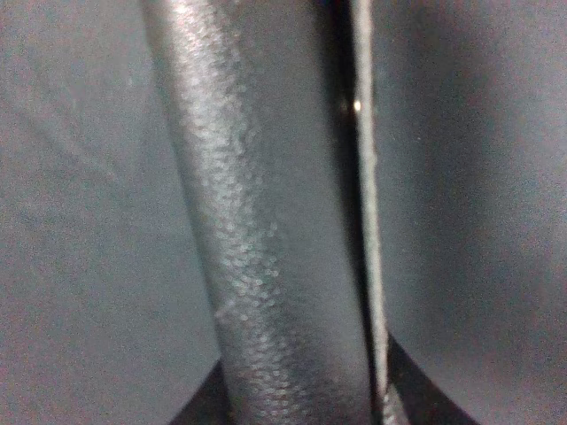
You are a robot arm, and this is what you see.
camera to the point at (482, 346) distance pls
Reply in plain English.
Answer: Relative to the camera, the point at (482, 346) sits at a depth of 0.317 meters.
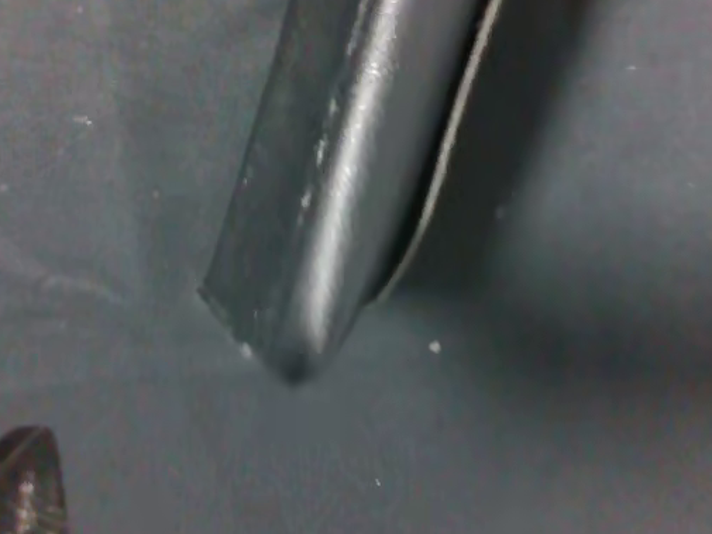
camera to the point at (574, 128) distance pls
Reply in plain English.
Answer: Relative to the camera, the point at (574, 128) sits at a depth of 0.238 meters.
